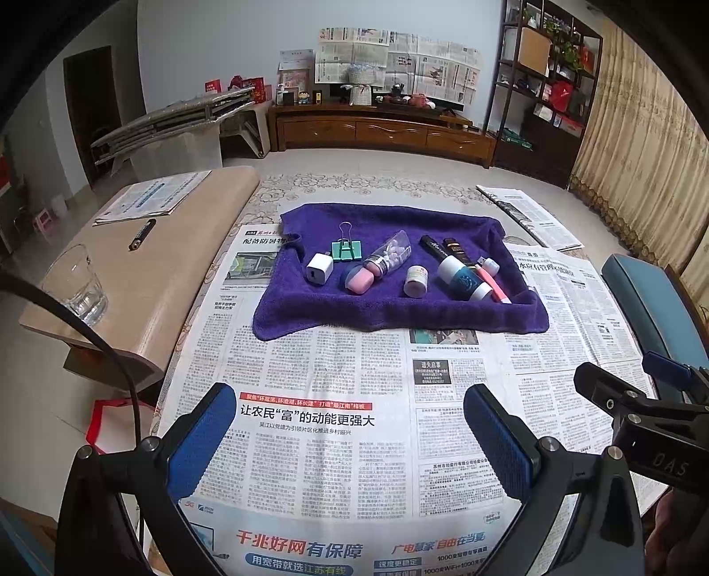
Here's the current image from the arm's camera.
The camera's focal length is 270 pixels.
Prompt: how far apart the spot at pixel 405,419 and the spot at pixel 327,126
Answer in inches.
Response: roughly 83.3 in

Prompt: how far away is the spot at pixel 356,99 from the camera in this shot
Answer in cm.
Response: roughly 158.9 cm

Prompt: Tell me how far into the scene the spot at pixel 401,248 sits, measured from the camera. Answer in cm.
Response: roughly 36.2 cm

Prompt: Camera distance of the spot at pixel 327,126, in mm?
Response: roughly 1730 mm

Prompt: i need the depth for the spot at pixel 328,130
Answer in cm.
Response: roughly 175.7 cm

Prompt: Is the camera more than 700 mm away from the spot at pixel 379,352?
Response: no

